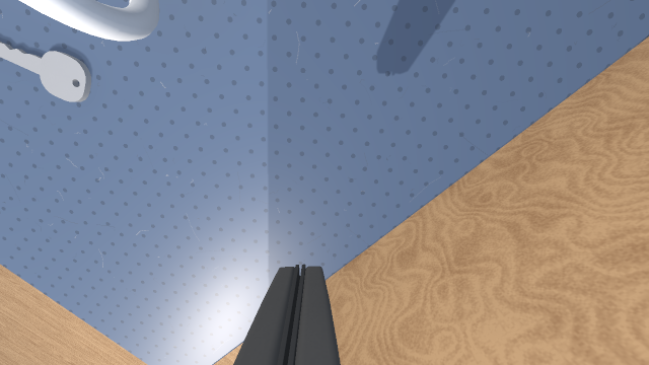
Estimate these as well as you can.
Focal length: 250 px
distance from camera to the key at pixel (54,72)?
5.2 inches.

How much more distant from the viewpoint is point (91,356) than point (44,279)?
37.8 inches.

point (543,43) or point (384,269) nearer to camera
Point (543,43).

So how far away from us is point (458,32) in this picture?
4.9 inches.

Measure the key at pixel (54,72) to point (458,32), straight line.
8.3 inches.

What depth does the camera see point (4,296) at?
41.3 inches.

